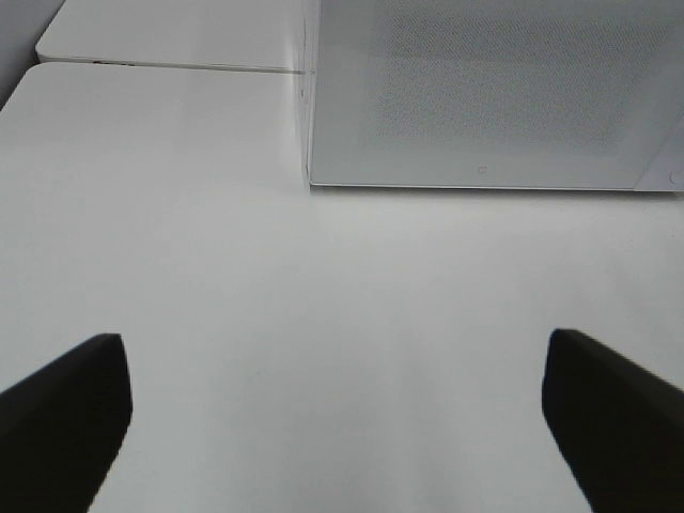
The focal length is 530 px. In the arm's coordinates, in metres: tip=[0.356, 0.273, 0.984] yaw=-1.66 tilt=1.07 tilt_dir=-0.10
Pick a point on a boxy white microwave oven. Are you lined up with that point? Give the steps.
Boxy white microwave oven: at (429, 93)
Going straight down, the gripper lands: below the picture
Offset right in the picture ≈ 0.083 m
Offset up in the picture ≈ 0.322 m
Picture right, in the arm's axes = (cos(yaw), sin(yaw)) = (cos(-1.66), sin(-1.66)) = (-0.089, -0.996)
Picture up, in the arm's axes = (-sin(yaw), cos(yaw)) = (0.996, -0.089)
Move = offset right × picture right + offset up × picture up = 0.083 × (-0.089, -0.996) + 0.322 × (0.996, -0.089) = (0.313, -0.111) m
New position = tip + move = (0.356, 0.273) + (0.313, -0.111) = (0.669, 0.162) m
Length of the move = √(0.313² + (-0.111)²) = 0.332 m
Lined up (within 0.02 m)? 0.332 ≥ 0.02, so no
